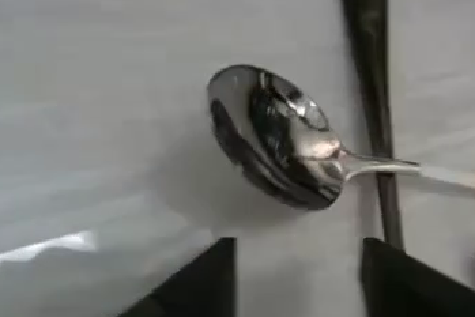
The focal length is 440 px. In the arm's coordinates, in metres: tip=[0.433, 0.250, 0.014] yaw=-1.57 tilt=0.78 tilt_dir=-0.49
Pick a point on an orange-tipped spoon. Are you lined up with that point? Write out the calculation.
Orange-tipped spoon: pixel (293, 148)
Where the gripper would land if lowered straight down: (281, 262)
Offset right in the picture ~ -0.011 m, after correcting for the viewing angle (in raw pixels, the point is right of the landing spot)
Offset up in the picture ~ 0.020 m
Picture right, in the arm's axes = (cos(yaw), sin(yaw)) = (cos(-1.57), sin(-1.57)) = (0.001, -1.000)
Picture up, in the arm's axes = (-sin(yaw), cos(yaw)) = (1.000, 0.001)
Move = offset right * picture right + offset up * picture up = -0.011 * (0.001, -1.000) + 0.020 * (1.000, 0.001) = (0.020, 0.011) m
Goal = tip + move = (0.433, 0.250) + (0.020, 0.011) = (0.453, 0.261) m
Length of the move = sqrt(0.020**2 + 0.011**2) = 0.023 m
Lined up (within 0.02 m)? 0.023 >= 0.02, so no
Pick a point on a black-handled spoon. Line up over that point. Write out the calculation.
Black-handled spoon: pixel (370, 68)
Where the gripper would land if lowered straight down: (281, 262)
Offset right in the picture ~ 0.031 m
Offset up in the picture ~ 0.064 m
Picture right, in the arm's axes = (cos(yaw), sin(yaw)) = (cos(-1.57), sin(-1.57)) = (0.001, -1.000)
Picture up, in the arm's axes = (-sin(yaw), cos(yaw)) = (1.000, 0.001)
Move = offset right * picture right + offset up * picture up = 0.031 * (0.001, -1.000) + 0.064 * (1.000, 0.001) = (0.064, -0.031) m
Goal = tip + move = (0.433, 0.250) + (0.064, -0.031) = (0.497, 0.219) m
Length of the move = sqrt(0.064**2 + (-0.031)**2) = 0.071 m
Lined up already (within 0.02 m)? 0.071 >= 0.02, so no
